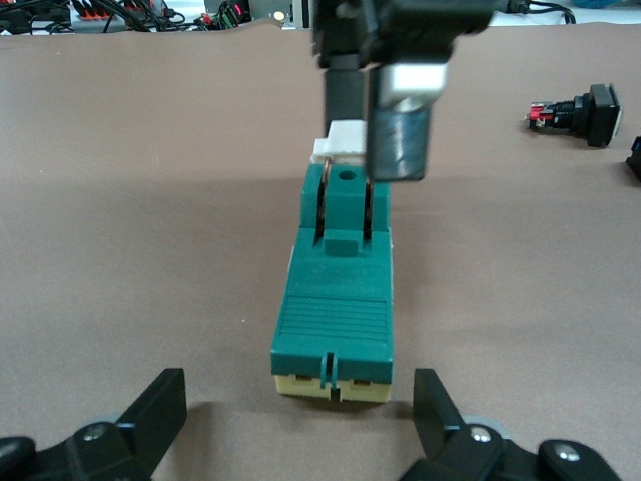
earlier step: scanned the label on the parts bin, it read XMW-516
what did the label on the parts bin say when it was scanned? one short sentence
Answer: the parts bin label read XMW-516.
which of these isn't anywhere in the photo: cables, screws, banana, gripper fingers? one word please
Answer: banana
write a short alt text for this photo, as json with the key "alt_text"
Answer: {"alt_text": "a teal and cream electrical part on a brown work surface, with black gripper fingers at the bottom edge and cables in the background"}
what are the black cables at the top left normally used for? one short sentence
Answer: they're normally used to carry power or signals between pieces of equipment.
How far is point (x=555, y=449) from me, looking through this camera? Measure in cm.
Answer: Its depth is about 9.7 cm.
